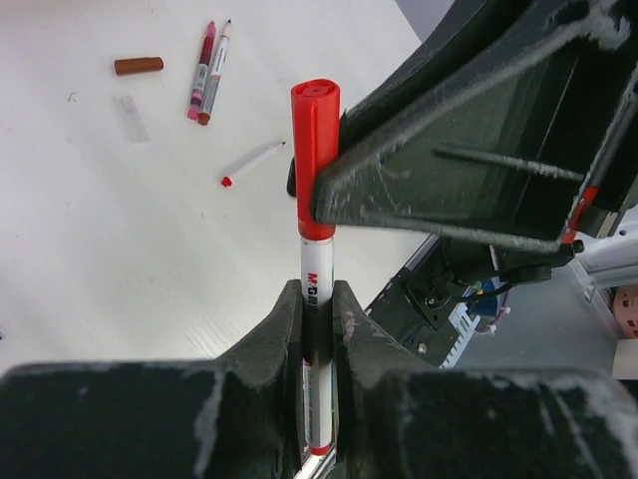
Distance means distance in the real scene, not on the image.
Compute the norm of the vector from the spot at pixel (107, 100) to the spot at pixel (467, 57). Use a full sentence. Between the spot at pixel (107, 100) and the spot at pixel (467, 57), the distance is 30.7 cm.
Order the spot at pixel (11, 138) and the spot at pixel (312, 15) by distance to the camera: which is closest? Use a full sentence. Between the spot at pixel (11, 138) and the spot at pixel (312, 15), the one more in the foreground is the spot at pixel (11, 138).
Which sits further from the lens, the spot at pixel (192, 94) or the spot at pixel (467, 57)? Use a full sentence. Between the spot at pixel (192, 94) and the spot at pixel (467, 57), the one that lies farther from the camera is the spot at pixel (192, 94).
The spot at pixel (107, 100) and the spot at pixel (455, 249): which one is nearer to the camera? Use a full sentence. Comparing the spot at pixel (107, 100) and the spot at pixel (455, 249), the smaller distance from the camera belongs to the spot at pixel (107, 100).
how far away is the spot at pixel (527, 418) from the camera in this shot
Use a full sentence. The range from the camera to the spot at pixel (527, 418) is 3.1 cm.
How much is the distance from the spot at pixel (192, 94) to the spot at pixel (527, 418)? Use a full sentence. The 3D distance between the spot at pixel (192, 94) and the spot at pixel (527, 418) comes to 38.6 cm.
The spot at pixel (455, 249) is how far from the spot at pixel (11, 138)? Use a full sentence. The spot at pixel (455, 249) lies at a distance from the spot at pixel (11, 138) of about 43.2 cm.
